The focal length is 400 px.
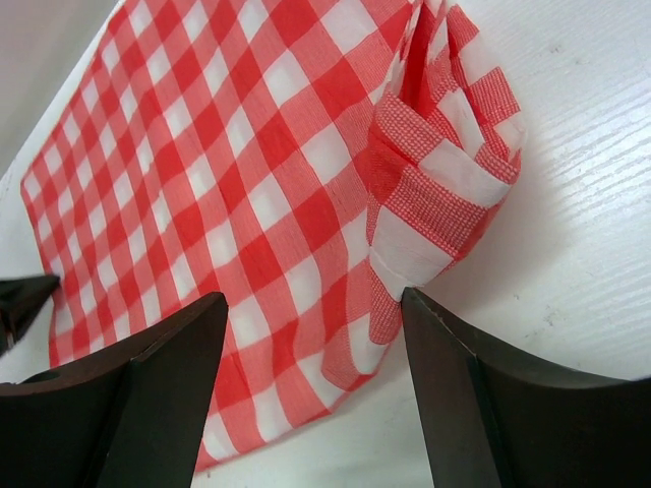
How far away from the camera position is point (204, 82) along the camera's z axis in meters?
0.325

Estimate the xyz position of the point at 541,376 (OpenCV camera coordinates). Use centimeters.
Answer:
(3.6, 2.2, 6.8)

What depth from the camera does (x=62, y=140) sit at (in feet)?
1.597

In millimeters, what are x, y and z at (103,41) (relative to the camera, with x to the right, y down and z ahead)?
(-240, -221, 426)

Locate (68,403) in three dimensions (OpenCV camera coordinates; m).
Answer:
(-0.039, 0.024, 0.060)

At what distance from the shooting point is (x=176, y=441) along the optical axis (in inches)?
3.94

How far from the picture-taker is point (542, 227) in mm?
191

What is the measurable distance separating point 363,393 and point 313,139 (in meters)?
0.158

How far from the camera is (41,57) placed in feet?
1.618

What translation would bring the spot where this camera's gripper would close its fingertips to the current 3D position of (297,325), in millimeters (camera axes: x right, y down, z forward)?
(-14, 31, 105)

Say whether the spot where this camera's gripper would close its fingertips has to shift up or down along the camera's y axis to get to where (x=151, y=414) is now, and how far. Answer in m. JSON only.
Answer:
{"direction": "down", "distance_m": 0.017}

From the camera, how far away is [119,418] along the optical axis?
7.4cm

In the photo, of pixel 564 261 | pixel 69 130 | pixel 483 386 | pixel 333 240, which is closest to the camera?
pixel 483 386

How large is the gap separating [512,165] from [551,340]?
0.303 ft

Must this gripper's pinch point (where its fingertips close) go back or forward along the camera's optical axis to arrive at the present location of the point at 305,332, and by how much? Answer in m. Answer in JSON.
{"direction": "forward", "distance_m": 0.098}

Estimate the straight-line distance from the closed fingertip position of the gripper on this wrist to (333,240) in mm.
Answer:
96

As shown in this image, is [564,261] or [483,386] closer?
[483,386]

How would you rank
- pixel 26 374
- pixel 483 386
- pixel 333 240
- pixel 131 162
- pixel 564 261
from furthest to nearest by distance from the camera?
1. pixel 26 374
2. pixel 131 162
3. pixel 333 240
4. pixel 564 261
5. pixel 483 386

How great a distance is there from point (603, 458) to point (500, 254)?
0.167 metres

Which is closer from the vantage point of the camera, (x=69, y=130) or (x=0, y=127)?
(x=69, y=130)

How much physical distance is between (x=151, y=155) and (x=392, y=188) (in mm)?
284

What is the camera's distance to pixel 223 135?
307 mm

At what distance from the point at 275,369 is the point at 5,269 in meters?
0.571

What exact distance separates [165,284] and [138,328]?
59 mm

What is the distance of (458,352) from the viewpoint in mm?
86

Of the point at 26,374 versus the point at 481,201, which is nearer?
the point at 481,201

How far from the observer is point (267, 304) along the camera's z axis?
0.893ft
